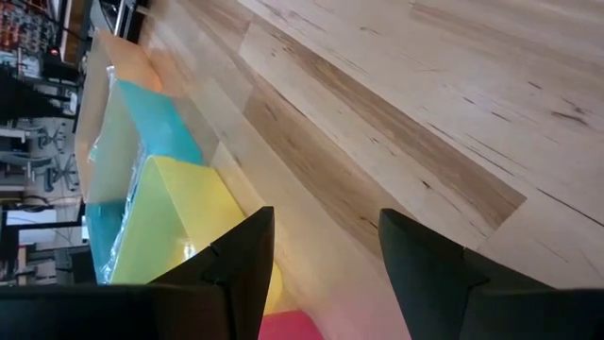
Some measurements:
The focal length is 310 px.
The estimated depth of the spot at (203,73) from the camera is 37.2 cm.
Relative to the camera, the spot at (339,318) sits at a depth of 21.1 cm.
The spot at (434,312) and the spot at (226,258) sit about 5.1 cm from each other.
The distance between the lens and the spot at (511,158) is 14.3 cm.
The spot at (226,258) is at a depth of 6.8 cm.
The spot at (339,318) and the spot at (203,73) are 31.1 cm apart.
